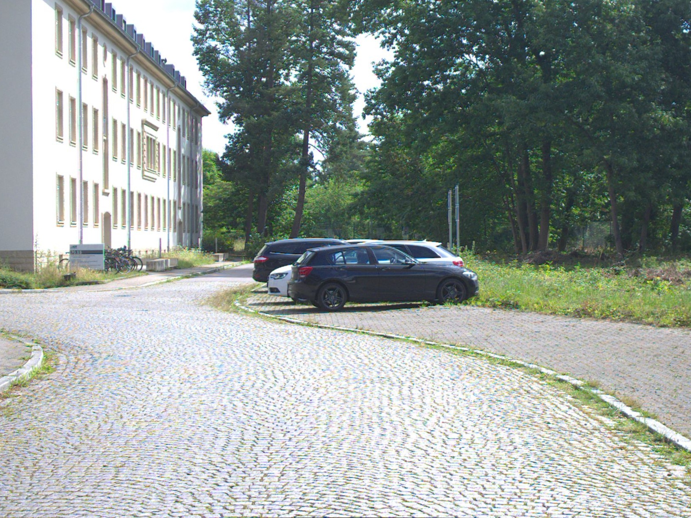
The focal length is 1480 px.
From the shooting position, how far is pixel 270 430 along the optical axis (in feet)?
38.7

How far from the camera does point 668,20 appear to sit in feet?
236

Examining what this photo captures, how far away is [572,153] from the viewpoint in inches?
3115

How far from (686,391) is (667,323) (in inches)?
424

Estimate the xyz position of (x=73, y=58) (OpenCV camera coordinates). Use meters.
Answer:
(-11.37, -8.34, 61.82)

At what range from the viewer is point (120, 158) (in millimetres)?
74548

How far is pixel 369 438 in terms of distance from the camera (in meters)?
11.4

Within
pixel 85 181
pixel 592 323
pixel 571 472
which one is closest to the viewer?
pixel 571 472

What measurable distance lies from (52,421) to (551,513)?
561 centimetres

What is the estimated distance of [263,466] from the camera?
9.85 metres

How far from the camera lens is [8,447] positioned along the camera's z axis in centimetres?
1110

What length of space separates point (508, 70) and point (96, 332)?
5309 cm

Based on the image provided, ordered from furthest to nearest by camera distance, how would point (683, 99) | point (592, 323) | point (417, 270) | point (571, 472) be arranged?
1. point (683, 99)
2. point (417, 270)
3. point (592, 323)
4. point (571, 472)

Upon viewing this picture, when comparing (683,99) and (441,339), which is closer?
(441,339)

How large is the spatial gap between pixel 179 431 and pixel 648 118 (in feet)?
189

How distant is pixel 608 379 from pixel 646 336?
665 cm

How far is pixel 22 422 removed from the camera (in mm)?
12814

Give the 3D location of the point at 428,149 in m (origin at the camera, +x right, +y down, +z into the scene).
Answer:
(4.35, -5.72, 77.95)

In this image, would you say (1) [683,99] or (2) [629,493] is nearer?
(2) [629,493]

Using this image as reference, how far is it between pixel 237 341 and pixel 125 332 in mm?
3318

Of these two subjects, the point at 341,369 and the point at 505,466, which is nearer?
the point at 505,466

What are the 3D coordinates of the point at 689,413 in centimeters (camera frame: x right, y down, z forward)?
(313, 140, 1349)

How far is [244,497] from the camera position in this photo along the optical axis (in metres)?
8.73
